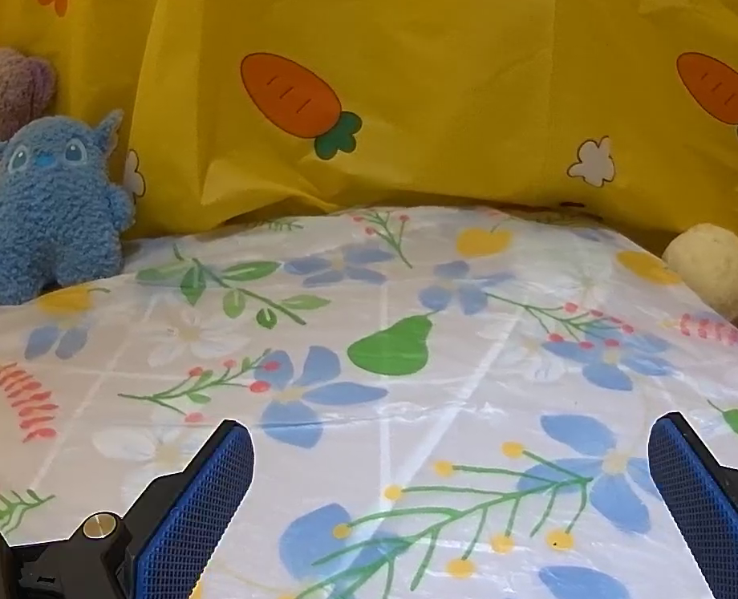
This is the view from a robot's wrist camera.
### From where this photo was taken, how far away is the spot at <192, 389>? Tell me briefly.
Depth: 32.6 centimeters.

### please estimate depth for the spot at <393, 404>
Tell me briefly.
31.2 centimeters, roughly.

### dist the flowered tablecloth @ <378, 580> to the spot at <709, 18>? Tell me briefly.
Approximately 71.4 centimeters.

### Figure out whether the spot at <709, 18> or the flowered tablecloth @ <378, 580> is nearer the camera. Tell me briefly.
The closer one is the flowered tablecloth @ <378, 580>.

